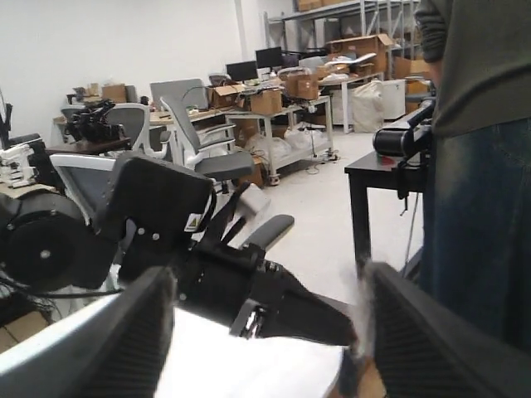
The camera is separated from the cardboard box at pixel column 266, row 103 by 3.61 m.
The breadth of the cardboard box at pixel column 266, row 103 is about 0.28 m.
